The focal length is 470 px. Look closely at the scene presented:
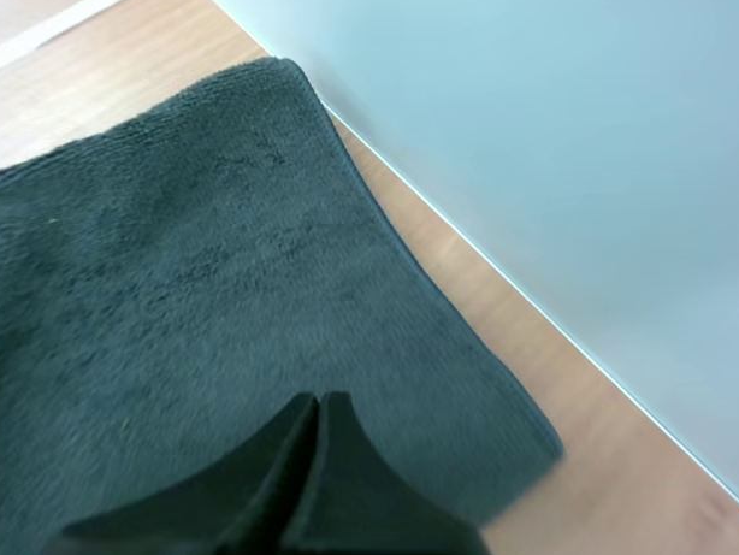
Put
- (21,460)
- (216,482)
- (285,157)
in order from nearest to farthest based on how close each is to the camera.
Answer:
(216,482)
(21,460)
(285,157)

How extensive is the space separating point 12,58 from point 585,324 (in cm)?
28.3

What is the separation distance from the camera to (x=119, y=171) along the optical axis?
0.190 m

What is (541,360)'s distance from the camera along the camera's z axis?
0.596ft

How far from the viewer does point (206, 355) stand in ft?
0.560

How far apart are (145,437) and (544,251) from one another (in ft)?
0.556

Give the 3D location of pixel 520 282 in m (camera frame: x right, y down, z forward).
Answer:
(0.065, 0.002, 0.199)

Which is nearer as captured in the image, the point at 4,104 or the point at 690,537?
the point at 690,537

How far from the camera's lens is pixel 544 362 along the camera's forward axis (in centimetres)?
18.1

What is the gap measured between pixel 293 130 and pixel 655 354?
176 millimetres

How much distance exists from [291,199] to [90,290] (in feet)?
0.279

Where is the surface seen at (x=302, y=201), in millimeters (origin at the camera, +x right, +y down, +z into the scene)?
(-28, -31, 195)

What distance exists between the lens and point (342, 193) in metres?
0.197

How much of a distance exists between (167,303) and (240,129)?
0.081 metres

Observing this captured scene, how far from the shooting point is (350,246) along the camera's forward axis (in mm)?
190

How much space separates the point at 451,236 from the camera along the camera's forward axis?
196 millimetres

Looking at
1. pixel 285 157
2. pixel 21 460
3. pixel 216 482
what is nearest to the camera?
pixel 216 482

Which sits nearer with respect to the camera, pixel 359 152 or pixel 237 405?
pixel 237 405

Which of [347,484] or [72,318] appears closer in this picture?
[347,484]

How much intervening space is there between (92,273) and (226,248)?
52 millimetres

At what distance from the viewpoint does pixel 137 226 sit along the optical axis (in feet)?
0.608

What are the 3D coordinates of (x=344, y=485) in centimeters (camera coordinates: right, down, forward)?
(-0.4, 3.1, 6.8)

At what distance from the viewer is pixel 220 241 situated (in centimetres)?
18.7
